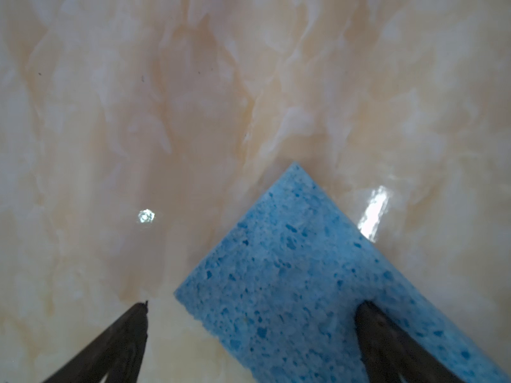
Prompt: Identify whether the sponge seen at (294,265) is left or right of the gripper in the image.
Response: Right.

